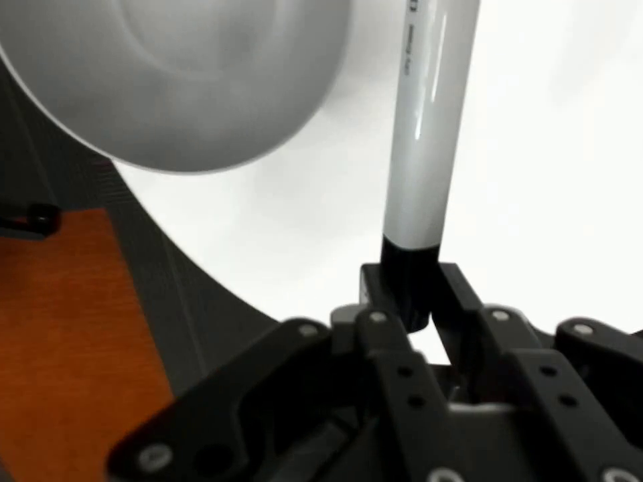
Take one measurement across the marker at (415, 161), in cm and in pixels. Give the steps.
True size ≈ 1.9 cm
Edges: (391, 158), (452, 167)
Size in the image = sqrt((452 - 391)^2 + (167 - 158)^2) = 62 px
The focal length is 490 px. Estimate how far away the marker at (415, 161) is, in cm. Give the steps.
Distance = focal length * true size / size in the image = 490 * 1.9 / 62 = 15.0 cm
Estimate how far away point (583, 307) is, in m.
0.42
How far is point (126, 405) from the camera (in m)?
1.50
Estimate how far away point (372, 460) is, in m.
0.08
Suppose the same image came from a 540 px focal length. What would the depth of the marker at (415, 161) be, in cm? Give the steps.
Distance = focal length * true size / size in the image = 540 * 1.9 / 62 = 16.5 cm
